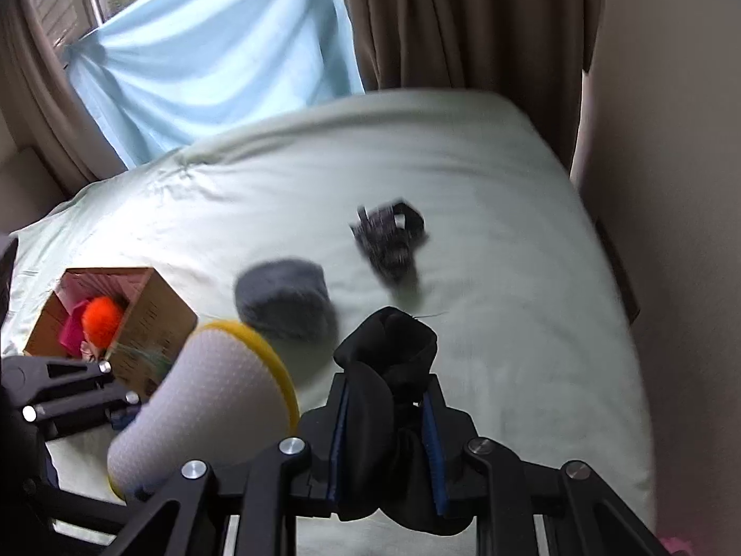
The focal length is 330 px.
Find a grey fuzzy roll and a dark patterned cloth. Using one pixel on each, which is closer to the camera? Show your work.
Grey fuzzy roll: at (280, 298), depth ~ 26.3 cm
Dark patterned cloth: at (386, 233), depth ~ 33.2 cm
Depths: 26.3 < 33.2
Closer: grey fuzzy roll
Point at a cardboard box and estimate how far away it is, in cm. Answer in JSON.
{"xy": [159, 321], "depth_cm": 29.0}
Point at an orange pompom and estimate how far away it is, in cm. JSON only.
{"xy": [104, 315], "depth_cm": 31.1}
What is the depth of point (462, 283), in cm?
31.4
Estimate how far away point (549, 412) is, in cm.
22.4
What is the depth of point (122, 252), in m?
0.503
